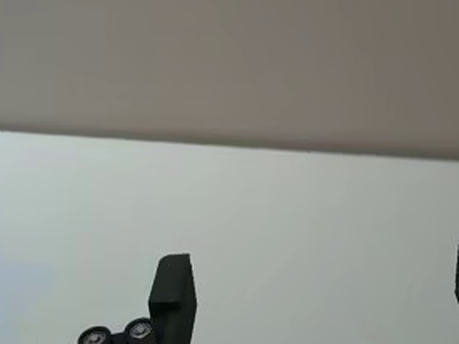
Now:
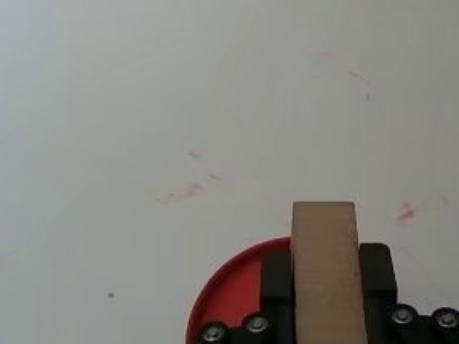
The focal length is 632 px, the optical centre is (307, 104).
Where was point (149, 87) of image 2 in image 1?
[334, 272]
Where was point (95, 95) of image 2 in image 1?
[293, 266]
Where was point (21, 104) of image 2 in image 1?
[239, 258]
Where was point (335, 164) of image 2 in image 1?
out of view
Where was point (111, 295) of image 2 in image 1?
out of view
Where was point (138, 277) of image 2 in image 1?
out of view
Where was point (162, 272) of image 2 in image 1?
out of view
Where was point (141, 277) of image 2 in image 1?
out of view
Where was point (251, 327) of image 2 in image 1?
on the gripper
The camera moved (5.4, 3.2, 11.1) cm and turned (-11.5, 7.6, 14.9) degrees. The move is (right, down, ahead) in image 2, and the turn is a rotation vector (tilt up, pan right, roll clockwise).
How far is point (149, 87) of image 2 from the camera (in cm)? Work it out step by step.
Same point in image 1: (334, 272)
Lens distortion: small
With the camera's turn undone = (334, 272) rotated by (11.5, -7.6, -14.9) degrees = (276, 141)
Parallax in x = 276 - 149 = 127 px
Pixels from centre = 276 - 307 = -31 px
Depth = (focal length * move right - pixels from centre * move ahead) / parallax = (632 * 5.4 - (-31) * 11.1) / 127 = (3412.8 - (-344.1)) / 127 = 3756.9 / 127 = 29.6 cm
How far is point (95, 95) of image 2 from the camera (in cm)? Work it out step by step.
Same point in image 1: (293, 266)
Lens distortion: small
With the camera's turn undone = (293, 266) rotated by (11.5, -7.6, -14.9) degrees = (236, 147)
Parallax in x = 236 - 95 = 141 px
Pixels from centre = 236 - 307 = -71 px
Depth = (focal length * move right - pixels from centre * move ahead) / parallax = (632 * 5.4 - (-71) * 11.1) / 141 = (3412.8 - (-788.1)) / 141 = 4200.9 / 141 = 29.8 cm
